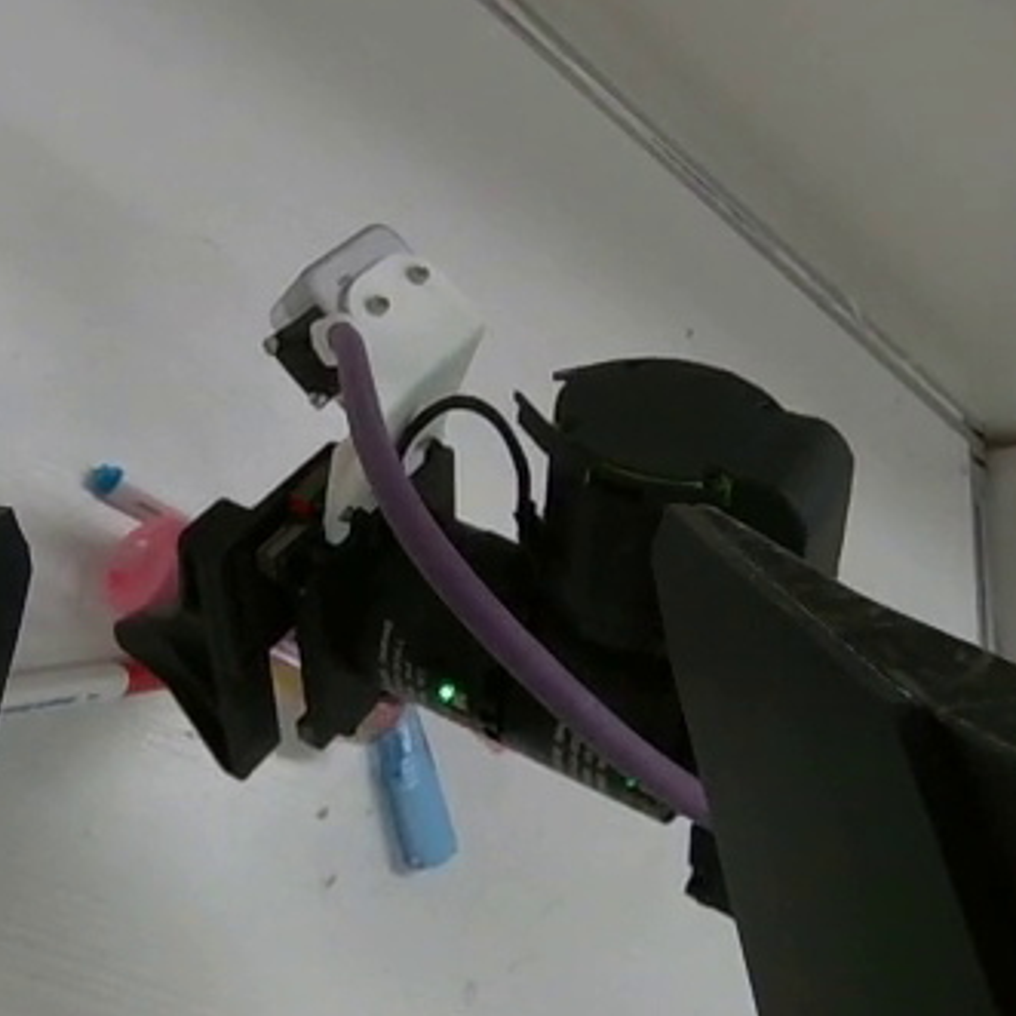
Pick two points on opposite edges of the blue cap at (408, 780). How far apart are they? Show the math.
Physical span ≈ 6.0 cm
Edges: (393, 728), (433, 866)
Span in the image = √((433 - 393)² + (866 - 728)²) = 144 px
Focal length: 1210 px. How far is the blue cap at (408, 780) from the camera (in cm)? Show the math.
Distance from the camera = focal length · physical span / span in the image = 1210 · 6.0 / 144 = 50.4 cm
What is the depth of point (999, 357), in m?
0.977
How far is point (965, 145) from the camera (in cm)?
79.5
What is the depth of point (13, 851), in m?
0.413
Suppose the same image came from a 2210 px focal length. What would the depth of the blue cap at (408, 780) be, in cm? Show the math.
Distance from the camera = focal length · physical span / span in the image = 2210 · 6.0 / 144 = 92.1 cm
